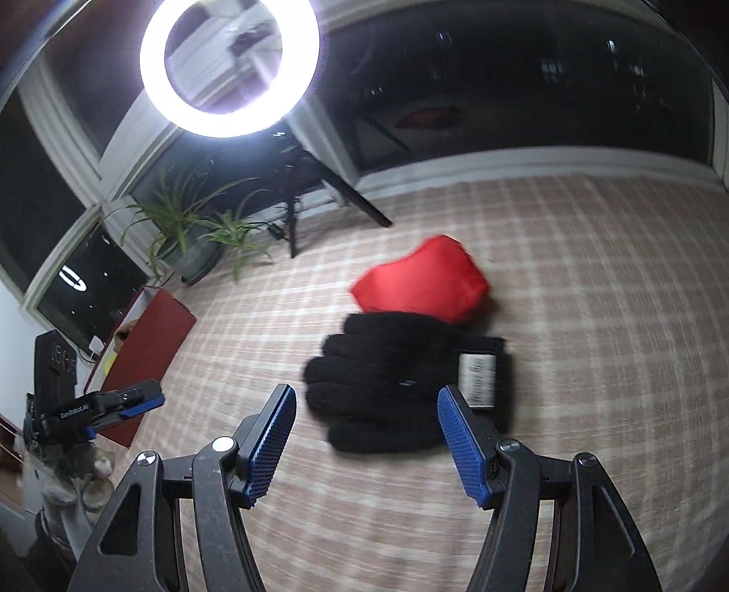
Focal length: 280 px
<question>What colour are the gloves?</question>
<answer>The gloves are black.</answer>
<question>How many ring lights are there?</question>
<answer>There is one ring light.</answer>
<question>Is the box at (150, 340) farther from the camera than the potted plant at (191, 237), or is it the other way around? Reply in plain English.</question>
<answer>Seen from the camera, of the box at (150, 340) and the potted plant at (191, 237) the further one is the potted plant.</answer>
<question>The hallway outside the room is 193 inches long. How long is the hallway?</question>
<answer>193 inches.</answer>
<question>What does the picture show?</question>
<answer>A robot gripper reaches over a checked cloth with black knit gloves and a red soft item on it, with a potted plant, a lit ring light and dark windows behind.</answer>
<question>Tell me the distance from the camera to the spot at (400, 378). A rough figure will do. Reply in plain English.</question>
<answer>The depth of the spot at (400, 378) is 22 cm.</answer>
